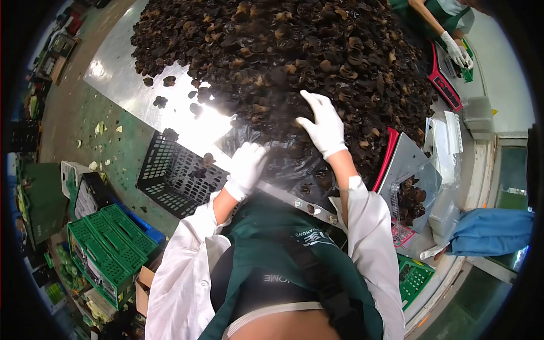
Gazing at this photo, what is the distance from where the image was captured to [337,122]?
321 mm

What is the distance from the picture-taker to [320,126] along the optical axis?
1.052 ft

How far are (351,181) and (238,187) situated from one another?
0.781 ft

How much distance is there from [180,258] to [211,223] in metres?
0.112

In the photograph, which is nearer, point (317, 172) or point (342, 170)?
point (342, 170)

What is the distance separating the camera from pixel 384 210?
300 millimetres

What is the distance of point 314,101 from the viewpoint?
12.87 inches

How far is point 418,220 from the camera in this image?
37.9 cm

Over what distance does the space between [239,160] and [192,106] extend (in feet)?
0.744

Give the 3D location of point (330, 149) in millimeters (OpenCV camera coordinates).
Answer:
(107, -34, 319)

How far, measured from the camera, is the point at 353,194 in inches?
11.94

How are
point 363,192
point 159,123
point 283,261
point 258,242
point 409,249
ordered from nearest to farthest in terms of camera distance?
point 283,261 → point 258,242 → point 363,192 → point 159,123 → point 409,249

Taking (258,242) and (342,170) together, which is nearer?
(258,242)

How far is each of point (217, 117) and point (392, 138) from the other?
49.6 cm

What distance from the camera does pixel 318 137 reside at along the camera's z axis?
324 mm

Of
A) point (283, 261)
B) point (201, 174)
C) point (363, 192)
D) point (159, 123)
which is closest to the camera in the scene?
point (283, 261)

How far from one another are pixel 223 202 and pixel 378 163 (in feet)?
1.437

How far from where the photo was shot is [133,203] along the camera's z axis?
1.253m

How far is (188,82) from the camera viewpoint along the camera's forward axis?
435 mm

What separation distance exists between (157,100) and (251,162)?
1.174 ft

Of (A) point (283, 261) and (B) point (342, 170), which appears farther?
(B) point (342, 170)

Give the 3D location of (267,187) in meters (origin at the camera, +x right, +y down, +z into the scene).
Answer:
(-0.019, 0.053, 0.465)

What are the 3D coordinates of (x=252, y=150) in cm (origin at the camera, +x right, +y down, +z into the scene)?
(-4.9, -3.9, 38.1)
